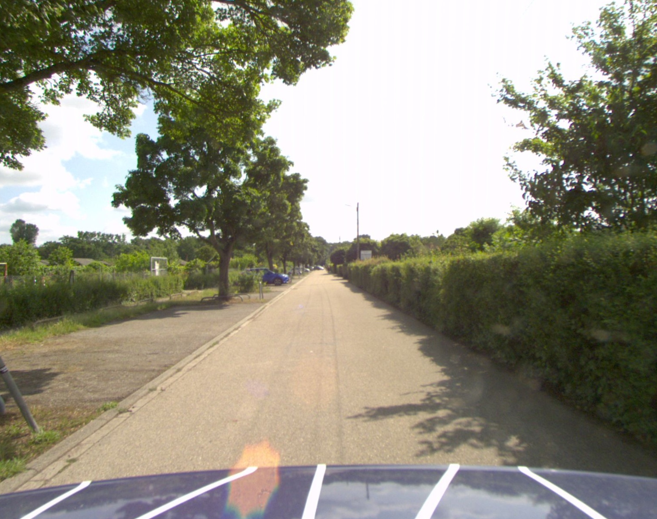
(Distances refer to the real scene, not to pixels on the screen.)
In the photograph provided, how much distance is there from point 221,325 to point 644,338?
33.5 ft

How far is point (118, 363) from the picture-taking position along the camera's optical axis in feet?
23.2

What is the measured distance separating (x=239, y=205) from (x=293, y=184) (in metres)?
4.09

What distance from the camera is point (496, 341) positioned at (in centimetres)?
616

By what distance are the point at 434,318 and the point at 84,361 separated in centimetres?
747

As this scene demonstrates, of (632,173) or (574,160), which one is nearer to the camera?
(632,173)

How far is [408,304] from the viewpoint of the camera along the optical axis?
12652mm

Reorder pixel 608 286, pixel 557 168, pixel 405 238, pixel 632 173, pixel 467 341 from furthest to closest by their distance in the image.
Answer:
pixel 405 238
pixel 467 341
pixel 557 168
pixel 632 173
pixel 608 286

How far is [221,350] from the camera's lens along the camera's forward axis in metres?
8.04

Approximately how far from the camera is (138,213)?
14924 millimetres

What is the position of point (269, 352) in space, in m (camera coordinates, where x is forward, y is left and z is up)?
(7.74, 1.18, -1.85)

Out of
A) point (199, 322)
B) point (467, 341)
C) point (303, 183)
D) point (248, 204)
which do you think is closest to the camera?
point (467, 341)

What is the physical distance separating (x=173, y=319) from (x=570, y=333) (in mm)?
11683

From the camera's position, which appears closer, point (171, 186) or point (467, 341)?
point (467, 341)

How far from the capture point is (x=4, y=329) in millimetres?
11017

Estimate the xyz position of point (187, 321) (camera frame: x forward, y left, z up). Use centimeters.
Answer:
(1239, 449, -198)

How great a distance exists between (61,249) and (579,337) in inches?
2336

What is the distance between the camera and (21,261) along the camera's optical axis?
31.5 metres

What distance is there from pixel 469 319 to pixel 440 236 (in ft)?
89.1

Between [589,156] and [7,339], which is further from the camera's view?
[7,339]

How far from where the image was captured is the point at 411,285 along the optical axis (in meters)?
12.2

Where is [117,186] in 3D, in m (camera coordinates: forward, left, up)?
(16.82, 9.10, 3.13)

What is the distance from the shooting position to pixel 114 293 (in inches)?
668
